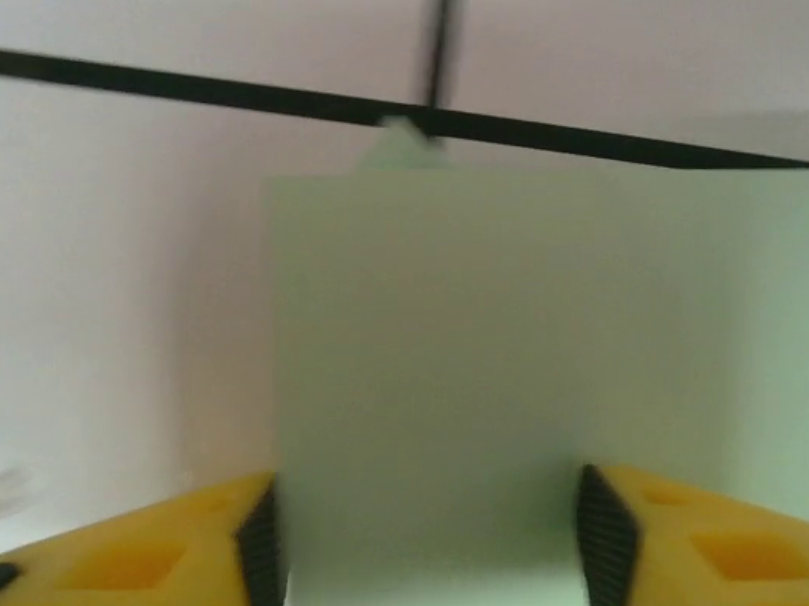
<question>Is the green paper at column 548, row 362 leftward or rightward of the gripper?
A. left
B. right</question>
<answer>B.</answer>
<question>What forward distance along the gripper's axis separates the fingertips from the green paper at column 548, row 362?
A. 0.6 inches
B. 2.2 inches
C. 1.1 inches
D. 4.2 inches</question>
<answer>A.</answer>
